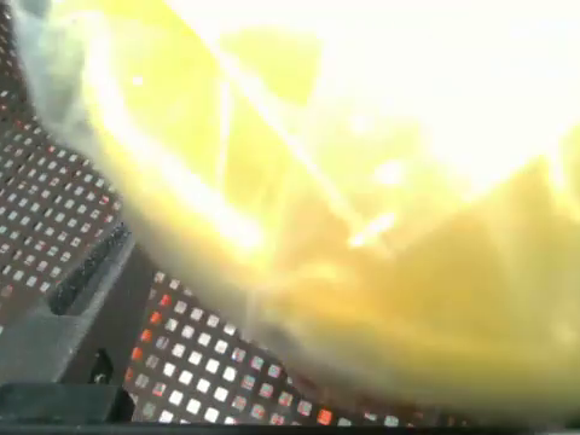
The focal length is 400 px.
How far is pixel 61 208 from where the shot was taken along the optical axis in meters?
0.290

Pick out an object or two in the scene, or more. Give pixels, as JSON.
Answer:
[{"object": "yellow lid", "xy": [395, 192]}]

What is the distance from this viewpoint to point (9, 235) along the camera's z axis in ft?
0.929

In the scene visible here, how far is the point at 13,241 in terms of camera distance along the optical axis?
11.04 inches

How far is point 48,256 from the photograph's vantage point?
0.899 ft
